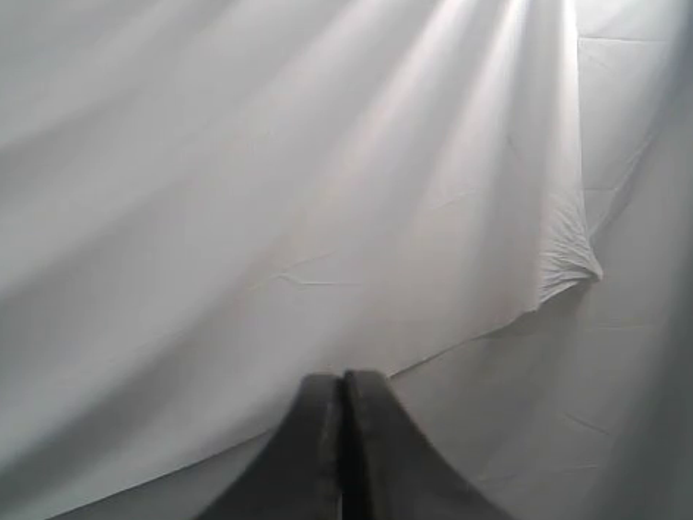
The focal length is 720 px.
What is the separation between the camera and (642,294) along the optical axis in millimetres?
1268

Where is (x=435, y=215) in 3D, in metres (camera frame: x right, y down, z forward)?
(0.147, -0.074, 1.197)

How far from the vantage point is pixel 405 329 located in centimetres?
119.9

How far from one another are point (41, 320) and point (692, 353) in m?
1.085

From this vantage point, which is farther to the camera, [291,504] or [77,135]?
[77,135]

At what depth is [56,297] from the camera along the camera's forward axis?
1087mm

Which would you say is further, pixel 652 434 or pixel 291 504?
pixel 652 434

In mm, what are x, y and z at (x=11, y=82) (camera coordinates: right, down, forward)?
(-490, -258, 1059)

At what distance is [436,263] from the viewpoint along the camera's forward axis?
1203 millimetres

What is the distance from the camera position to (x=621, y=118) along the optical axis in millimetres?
1242

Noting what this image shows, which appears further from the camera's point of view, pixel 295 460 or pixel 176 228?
pixel 176 228

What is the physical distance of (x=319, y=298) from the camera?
1.167 meters

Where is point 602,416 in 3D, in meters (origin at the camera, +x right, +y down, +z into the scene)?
(0.444, 0.271, 1.267)

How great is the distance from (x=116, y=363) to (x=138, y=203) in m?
0.249

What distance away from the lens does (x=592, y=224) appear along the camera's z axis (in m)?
1.247

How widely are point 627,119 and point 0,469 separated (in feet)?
3.783

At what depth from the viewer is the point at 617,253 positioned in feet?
4.125

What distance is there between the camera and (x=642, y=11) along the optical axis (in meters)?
1.230

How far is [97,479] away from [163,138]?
53.7 cm

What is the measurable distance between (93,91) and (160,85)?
3.88 inches

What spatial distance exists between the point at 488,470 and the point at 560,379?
0.654 feet
